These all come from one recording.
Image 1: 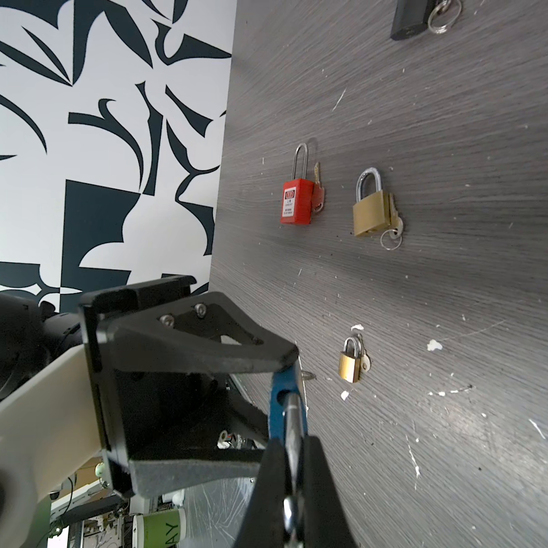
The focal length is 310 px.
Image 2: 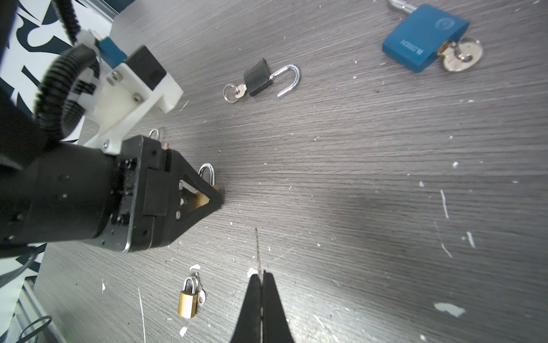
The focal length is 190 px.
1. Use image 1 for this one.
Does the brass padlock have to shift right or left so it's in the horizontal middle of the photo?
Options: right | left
left
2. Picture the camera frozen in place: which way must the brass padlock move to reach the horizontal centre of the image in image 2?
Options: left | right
right
